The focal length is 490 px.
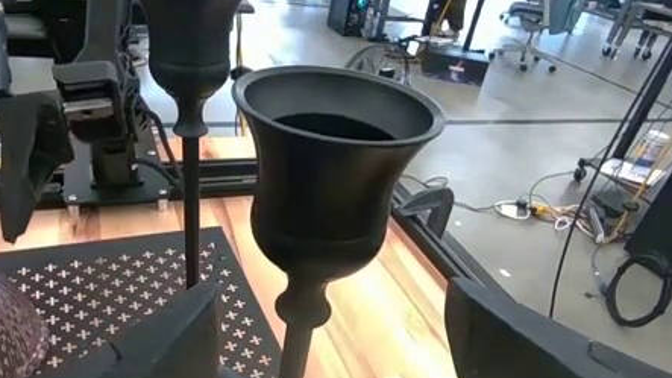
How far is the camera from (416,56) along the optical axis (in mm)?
4453

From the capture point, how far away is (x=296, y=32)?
4.774 meters

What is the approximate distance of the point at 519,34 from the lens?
18.128ft

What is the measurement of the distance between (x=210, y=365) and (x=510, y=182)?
2.956m

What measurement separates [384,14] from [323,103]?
16.572ft

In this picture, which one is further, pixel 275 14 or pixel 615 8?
pixel 615 8

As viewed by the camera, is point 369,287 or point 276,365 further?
point 369,287

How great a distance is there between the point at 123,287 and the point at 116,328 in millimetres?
35

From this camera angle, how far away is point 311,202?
0.279ft

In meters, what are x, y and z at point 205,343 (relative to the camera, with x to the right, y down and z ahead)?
(-0.023, 0.028, 0.085)

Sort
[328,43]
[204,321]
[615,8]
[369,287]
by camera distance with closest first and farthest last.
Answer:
[204,321] < [369,287] < [328,43] < [615,8]

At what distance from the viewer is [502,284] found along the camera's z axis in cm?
205.3

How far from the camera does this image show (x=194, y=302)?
0.289ft

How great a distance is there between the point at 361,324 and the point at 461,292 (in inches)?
16.93

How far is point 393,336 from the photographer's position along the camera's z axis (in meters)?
0.508

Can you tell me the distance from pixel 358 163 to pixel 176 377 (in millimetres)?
43

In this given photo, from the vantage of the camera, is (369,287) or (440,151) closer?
(369,287)

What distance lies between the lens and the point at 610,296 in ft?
6.739

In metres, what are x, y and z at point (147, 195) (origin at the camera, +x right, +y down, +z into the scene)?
(-0.239, 0.008, 0.607)

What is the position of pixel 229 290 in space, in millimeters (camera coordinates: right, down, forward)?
(-72, 69, 327)

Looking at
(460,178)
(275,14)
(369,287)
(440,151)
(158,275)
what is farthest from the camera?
(275,14)

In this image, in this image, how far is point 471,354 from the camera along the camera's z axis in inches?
3.74

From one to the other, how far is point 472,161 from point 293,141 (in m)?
3.066
